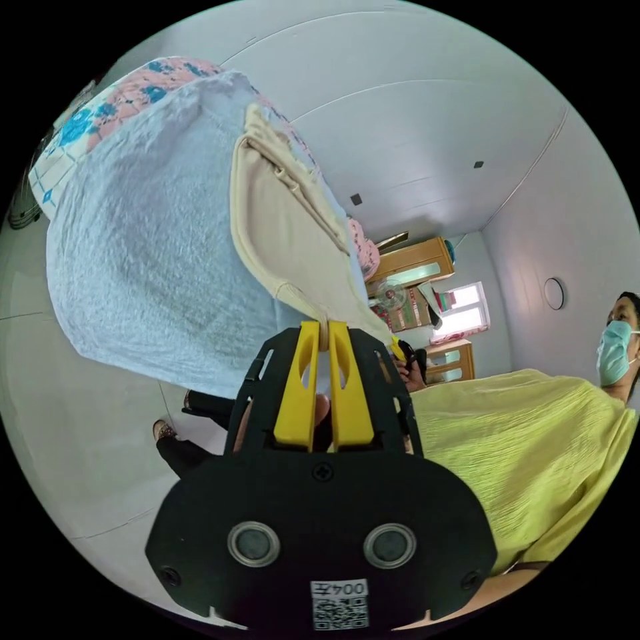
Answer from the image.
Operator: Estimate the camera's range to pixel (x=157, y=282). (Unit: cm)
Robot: approximately 14.3 cm
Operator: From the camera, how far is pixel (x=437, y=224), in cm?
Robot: approximately 248.4 cm
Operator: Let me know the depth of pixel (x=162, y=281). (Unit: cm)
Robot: approximately 14.8 cm
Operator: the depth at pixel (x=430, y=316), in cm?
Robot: approximately 283.2 cm
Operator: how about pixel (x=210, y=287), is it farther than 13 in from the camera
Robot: no
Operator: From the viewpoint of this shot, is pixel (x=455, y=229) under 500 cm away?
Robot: yes
